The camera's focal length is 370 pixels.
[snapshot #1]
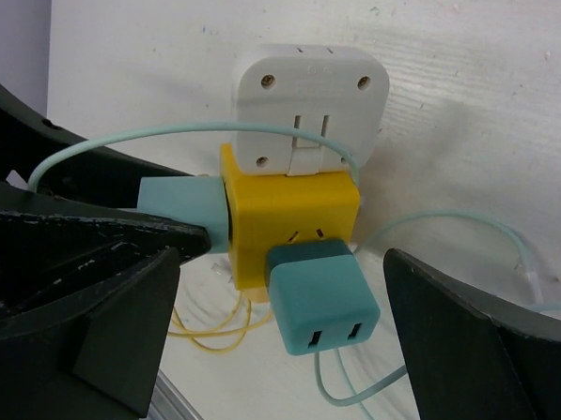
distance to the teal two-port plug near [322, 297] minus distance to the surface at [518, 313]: 2.7 inches
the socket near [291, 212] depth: 6.3 inches
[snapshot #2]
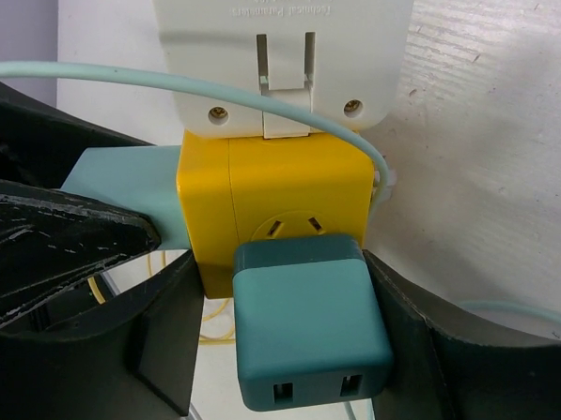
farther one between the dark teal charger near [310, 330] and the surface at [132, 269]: The surface at [132, 269]
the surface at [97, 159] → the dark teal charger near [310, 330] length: 3.9 inches
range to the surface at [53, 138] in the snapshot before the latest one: 6.8 inches
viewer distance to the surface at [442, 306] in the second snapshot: 3.3 inches
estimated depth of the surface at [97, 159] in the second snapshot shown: 5.4 inches
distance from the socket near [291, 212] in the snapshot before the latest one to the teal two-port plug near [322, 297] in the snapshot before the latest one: 1.5 inches
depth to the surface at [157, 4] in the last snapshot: 3.3 inches
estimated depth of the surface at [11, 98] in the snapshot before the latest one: 6.8 inches
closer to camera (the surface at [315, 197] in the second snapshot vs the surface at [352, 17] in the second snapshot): The surface at [352, 17] in the second snapshot
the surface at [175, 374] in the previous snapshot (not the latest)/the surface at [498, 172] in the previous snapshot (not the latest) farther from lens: The surface at [175, 374] in the previous snapshot (not the latest)
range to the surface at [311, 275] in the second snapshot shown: 4.2 inches
